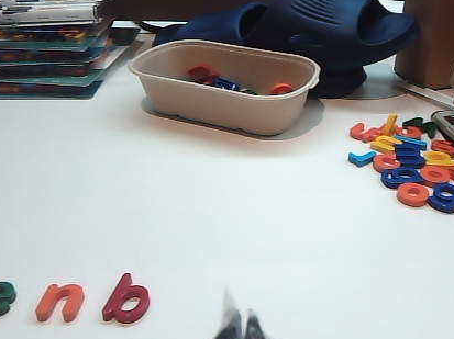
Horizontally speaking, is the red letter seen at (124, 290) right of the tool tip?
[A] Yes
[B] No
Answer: B
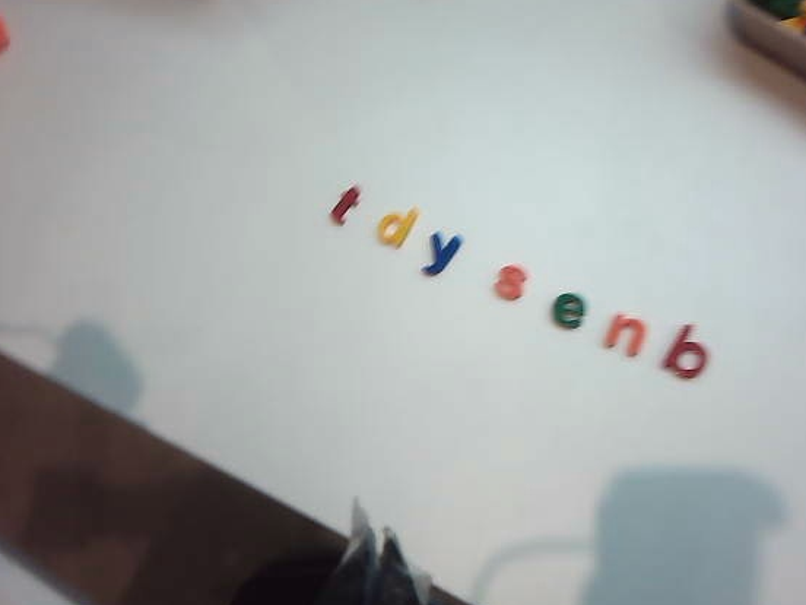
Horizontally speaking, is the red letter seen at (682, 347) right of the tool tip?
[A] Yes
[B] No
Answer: A
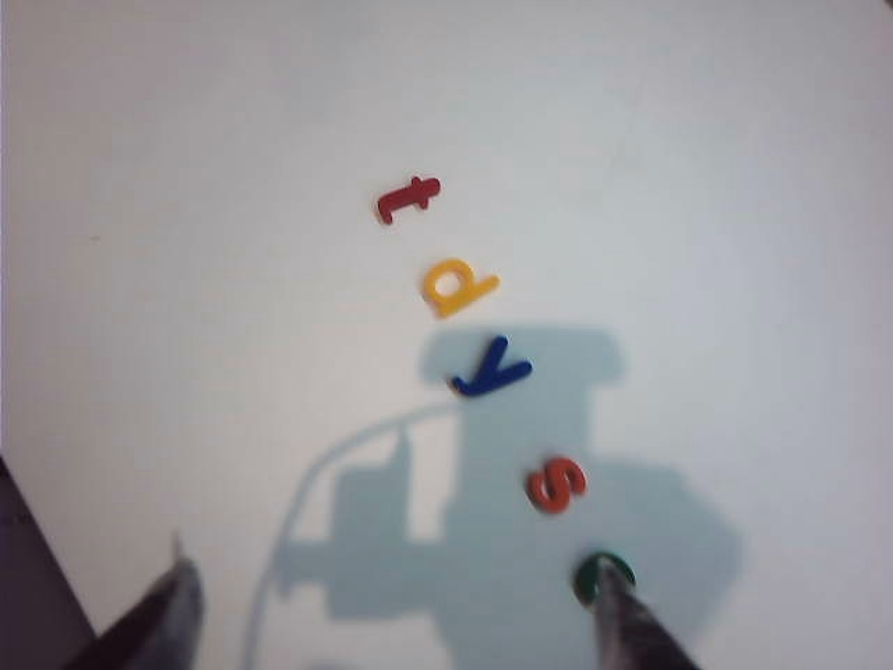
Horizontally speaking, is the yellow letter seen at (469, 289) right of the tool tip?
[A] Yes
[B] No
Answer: A
